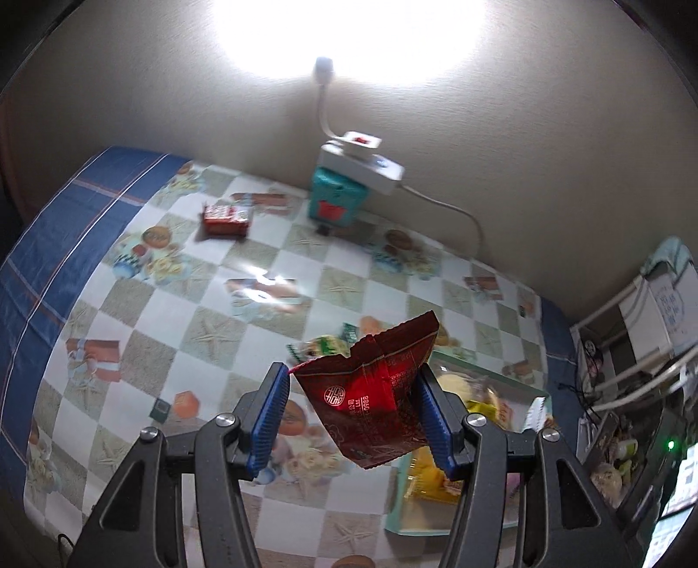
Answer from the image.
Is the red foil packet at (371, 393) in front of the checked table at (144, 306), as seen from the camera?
yes
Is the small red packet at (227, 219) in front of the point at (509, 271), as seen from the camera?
yes
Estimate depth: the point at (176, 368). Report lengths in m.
0.237
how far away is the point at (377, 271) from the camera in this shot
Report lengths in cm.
39.7
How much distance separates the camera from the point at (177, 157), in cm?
38.9
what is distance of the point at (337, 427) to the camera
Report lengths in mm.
101
